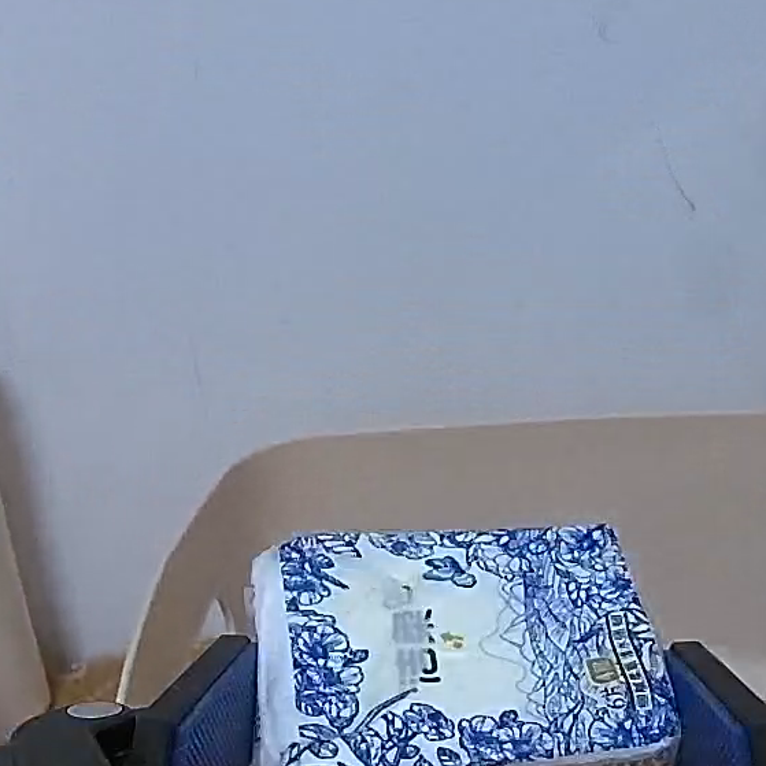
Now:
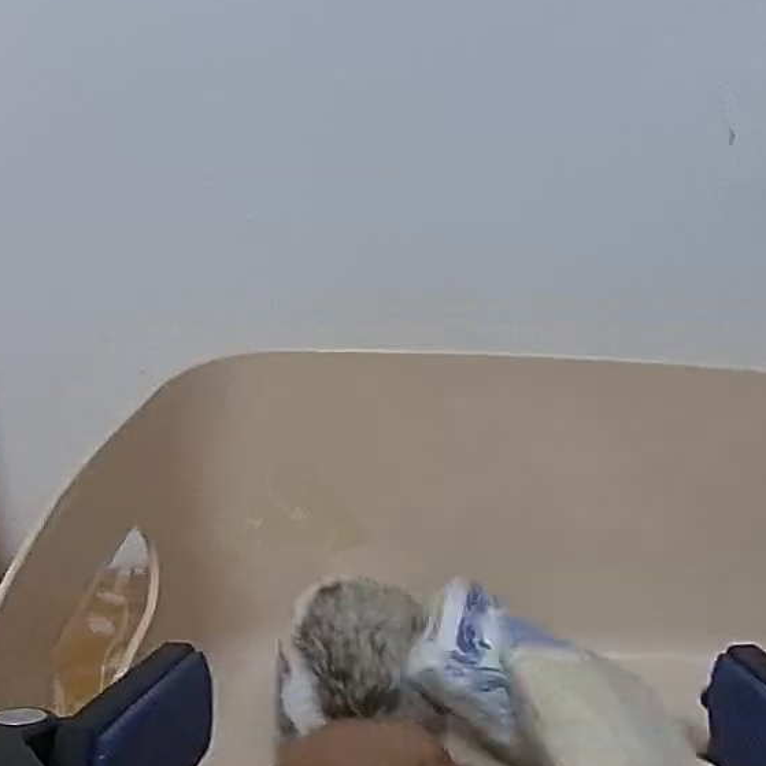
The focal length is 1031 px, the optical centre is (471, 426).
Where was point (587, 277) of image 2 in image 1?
[576, 345]
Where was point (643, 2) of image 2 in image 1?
[604, 95]
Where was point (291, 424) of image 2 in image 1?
[336, 498]
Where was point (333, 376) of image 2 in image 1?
[370, 452]
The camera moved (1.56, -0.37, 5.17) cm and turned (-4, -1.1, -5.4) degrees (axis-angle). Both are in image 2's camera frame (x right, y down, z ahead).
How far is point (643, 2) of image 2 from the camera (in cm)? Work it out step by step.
Same point in image 1: (604, 95)
Lens distortion: too large to triangulate
Depth ~ 39.8 cm
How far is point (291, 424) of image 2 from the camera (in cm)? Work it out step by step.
Same point in image 1: (336, 498)
Lens distortion: small
With the camera's turn undone = (336, 498) rotated by (4, 1.1, 5.4) degrees = (354, 414)
Shift in x = 354 - 291 = 63 px
Pixels from centre = 354 - 471 = -117 px
Depth = (focal length * move right - pixels from centre * move ahead) / shift = (1031 * 1.56 - (-117) * 5.17) / 63 = (1608.36 - (-604.89)) / 63 = 2213.25 / 63 = 35.1 cm
